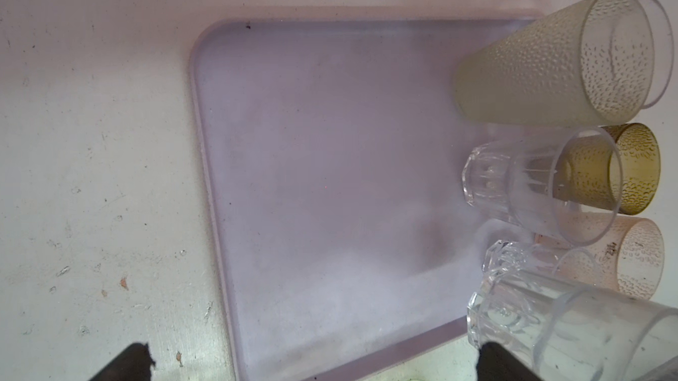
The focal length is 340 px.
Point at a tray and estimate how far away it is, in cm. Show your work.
Position in the image: (352, 238)
Edges: (359, 21), (365, 376)
Span in the image = sqrt((365 - 359)^2 + (376 - 21)^2) = 355 px
Physical span: about 27.1 cm
Depth = focal length * physical span / span in the image = 340 * 27.1 / 355 = 26.0 cm
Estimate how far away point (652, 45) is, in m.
0.230
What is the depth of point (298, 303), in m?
0.264
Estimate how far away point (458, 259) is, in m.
0.322
